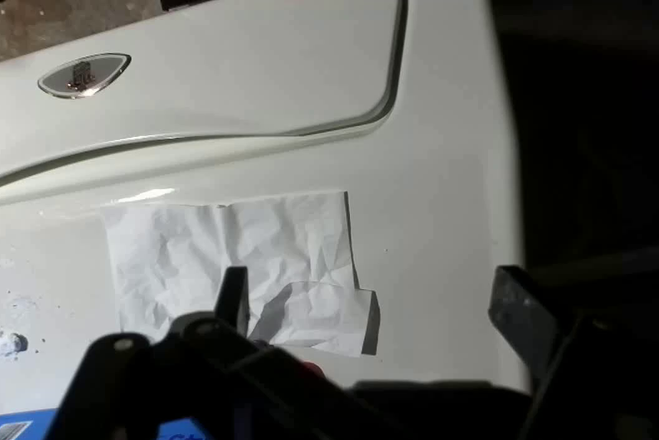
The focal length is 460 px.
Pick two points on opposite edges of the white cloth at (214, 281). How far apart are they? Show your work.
Real size: about 21.8 cm
Edge pixels: (114, 287), (353, 273)
Size in pixels = sqrt((353 - 114)^2 + (287 - 273)^2) = 239 px
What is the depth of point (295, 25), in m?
0.348
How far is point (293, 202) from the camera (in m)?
0.355
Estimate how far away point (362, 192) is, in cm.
34.4
